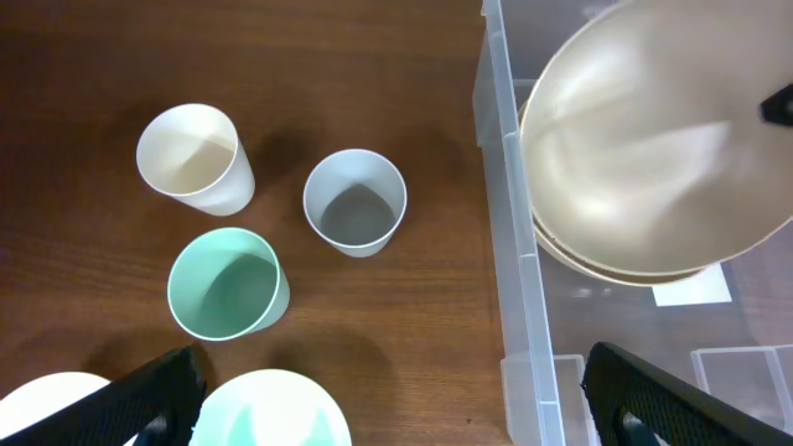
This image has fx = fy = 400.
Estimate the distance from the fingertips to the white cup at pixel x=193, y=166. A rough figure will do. About 33 centimetres.
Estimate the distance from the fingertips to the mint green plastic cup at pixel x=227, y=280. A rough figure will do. About 29 centimetres.
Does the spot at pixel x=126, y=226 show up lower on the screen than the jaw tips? No.
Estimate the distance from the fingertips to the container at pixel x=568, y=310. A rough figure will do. About 31 centimetres.
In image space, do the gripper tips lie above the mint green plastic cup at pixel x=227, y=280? No.
